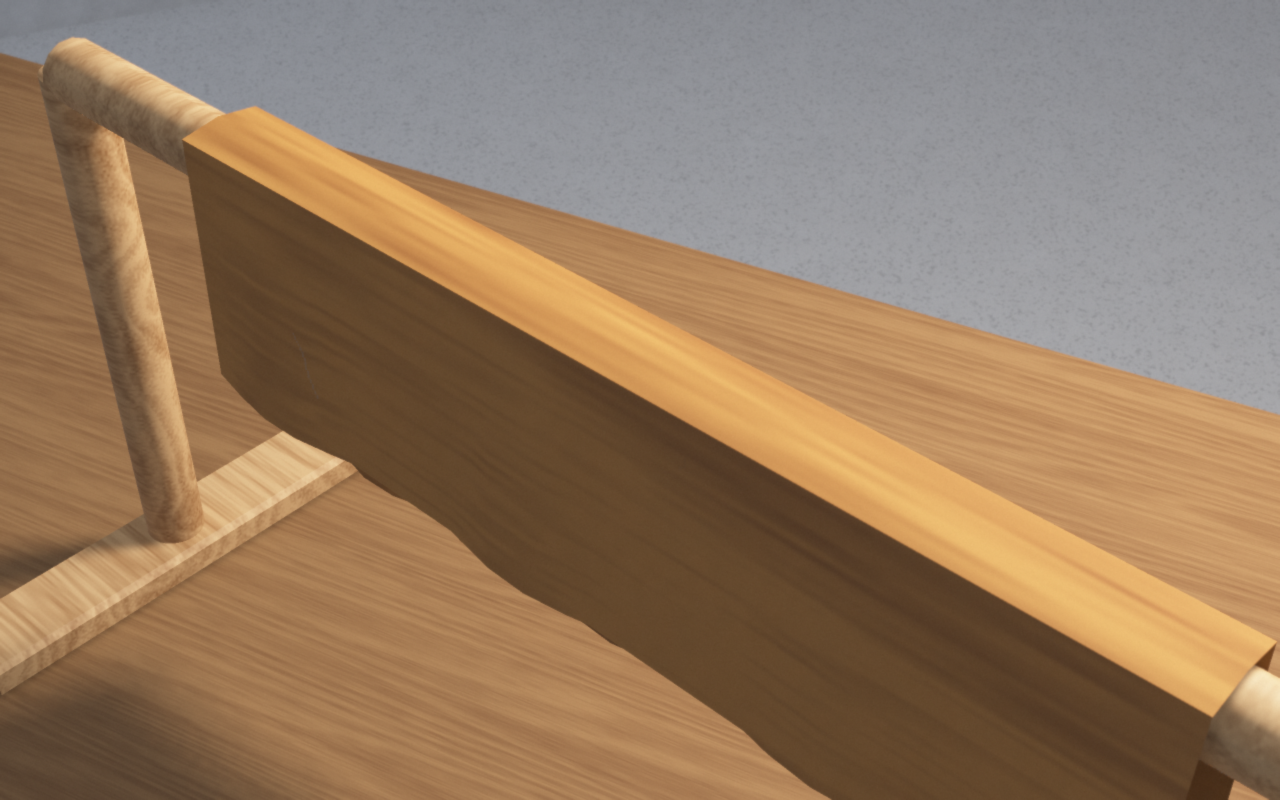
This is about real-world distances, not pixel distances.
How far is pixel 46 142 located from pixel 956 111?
5.984ft

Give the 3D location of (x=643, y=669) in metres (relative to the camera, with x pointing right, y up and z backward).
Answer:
(0.001, -0.087, -0.565)

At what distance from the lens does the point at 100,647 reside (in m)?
0.573

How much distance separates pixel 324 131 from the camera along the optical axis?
244.0 cm

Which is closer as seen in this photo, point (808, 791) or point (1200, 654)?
point (1200, 654)

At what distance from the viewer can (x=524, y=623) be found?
0.581 metres

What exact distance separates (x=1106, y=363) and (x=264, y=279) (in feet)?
5.546

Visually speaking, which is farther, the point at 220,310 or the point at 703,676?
the point at 220,310

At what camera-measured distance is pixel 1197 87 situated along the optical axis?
253.0 cm

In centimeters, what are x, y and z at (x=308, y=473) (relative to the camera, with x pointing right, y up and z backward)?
(-11.9, -2.6, -62.3)

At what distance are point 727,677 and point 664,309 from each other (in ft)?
1.165

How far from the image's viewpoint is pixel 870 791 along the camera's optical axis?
0.362 m

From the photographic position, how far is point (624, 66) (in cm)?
258.9

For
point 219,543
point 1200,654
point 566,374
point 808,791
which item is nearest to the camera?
point 1200,654

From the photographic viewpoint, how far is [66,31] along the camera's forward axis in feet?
8.813

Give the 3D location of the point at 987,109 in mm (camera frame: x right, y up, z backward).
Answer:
(495, 414, -2482)

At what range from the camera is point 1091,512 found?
623 millimetres

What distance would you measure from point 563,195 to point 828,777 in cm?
197.2

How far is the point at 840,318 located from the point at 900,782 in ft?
1.247

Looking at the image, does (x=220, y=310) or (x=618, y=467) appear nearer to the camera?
(x=618, y=467)

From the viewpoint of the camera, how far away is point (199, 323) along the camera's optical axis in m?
0.716

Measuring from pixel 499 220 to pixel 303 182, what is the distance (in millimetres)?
353

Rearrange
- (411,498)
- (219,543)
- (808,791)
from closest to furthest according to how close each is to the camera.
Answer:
1. (411,498)
2. (808,791)
3. (219,543)
